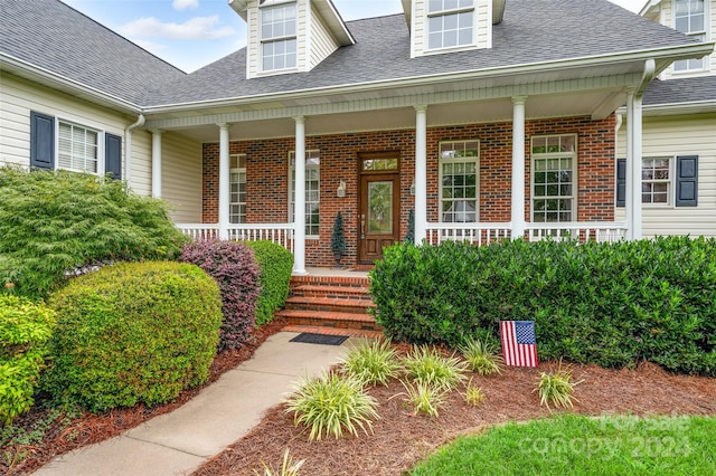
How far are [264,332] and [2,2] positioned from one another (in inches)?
299

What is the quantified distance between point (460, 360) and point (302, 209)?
4.07m

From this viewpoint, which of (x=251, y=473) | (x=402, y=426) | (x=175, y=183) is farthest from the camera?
(x=175, y=183)

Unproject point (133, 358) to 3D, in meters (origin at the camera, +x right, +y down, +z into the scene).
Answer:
(-1.82, 0.98, 3.19)

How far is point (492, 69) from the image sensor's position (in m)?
5.86

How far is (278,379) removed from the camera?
4.07 meters

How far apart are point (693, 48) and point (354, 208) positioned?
6133 millimetres

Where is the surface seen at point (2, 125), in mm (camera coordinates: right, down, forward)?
(-5151, -1630, 5680)

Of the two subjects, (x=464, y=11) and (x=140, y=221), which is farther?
(x=464, y=11)

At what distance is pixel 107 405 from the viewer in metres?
3.18

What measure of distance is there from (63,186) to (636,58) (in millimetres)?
7276

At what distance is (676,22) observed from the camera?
8.78 m

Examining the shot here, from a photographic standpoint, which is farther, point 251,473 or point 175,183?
point 175,183

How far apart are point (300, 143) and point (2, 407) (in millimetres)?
5573

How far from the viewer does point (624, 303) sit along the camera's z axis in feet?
13.4

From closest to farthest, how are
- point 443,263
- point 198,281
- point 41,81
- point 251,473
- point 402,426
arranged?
1. point 251,473
2. point 402,426
3. point 198,281
4. point 443,263
5. point 41,81

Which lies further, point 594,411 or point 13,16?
point 13,16

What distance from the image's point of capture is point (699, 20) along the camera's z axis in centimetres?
866

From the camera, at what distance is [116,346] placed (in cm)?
313

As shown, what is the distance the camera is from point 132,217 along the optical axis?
471cm

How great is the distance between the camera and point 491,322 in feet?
14.7

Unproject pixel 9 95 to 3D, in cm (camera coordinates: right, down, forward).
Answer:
(-512, -210, 576)

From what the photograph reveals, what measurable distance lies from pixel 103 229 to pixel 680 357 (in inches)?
242
